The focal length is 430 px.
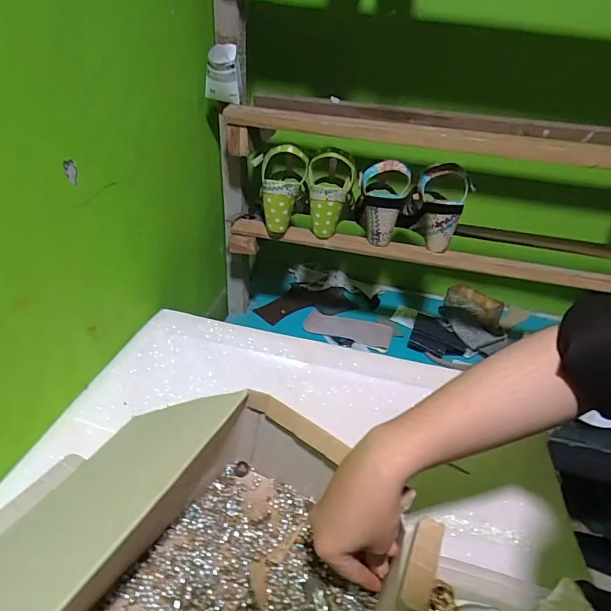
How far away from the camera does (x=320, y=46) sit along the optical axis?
2.897ft

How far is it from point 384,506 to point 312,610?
0.413 ft

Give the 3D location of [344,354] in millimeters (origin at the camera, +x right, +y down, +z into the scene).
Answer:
(59, 74, 654)

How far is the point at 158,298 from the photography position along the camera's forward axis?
2.278ft

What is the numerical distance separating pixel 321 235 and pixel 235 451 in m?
0.40

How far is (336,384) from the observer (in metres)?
0.61

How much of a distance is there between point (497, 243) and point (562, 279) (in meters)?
0.18

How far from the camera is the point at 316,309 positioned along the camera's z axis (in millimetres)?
997

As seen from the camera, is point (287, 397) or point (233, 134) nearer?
point (287, 397)

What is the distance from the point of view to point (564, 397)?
0.33 m

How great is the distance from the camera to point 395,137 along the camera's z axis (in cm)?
64.4

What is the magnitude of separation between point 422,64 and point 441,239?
45.1 centimetres

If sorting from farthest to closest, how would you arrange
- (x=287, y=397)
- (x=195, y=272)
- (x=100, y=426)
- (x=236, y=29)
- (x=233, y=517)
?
1. (x=195, y=272)
2. (x=236, y=29)
3. (x=287, y=397)
4. (x=100, y=426)
5. (x=233, y=517)

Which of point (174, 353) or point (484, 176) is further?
point (484, 176)

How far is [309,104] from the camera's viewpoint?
76.1cm

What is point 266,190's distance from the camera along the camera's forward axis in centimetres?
70.1

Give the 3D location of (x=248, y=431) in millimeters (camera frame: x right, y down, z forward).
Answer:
(-62, 135, 462)

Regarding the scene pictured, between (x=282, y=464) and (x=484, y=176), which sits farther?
(x=484, y=176)

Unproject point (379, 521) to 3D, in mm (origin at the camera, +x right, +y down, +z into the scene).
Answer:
(55, 161, 321)

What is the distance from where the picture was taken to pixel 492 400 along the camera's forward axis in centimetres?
32.9

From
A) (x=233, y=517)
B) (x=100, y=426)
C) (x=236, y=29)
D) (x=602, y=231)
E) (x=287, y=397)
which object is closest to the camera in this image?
(x=233, y=517)

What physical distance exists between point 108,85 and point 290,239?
1.197 ft

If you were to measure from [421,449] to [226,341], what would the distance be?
0.39 meters
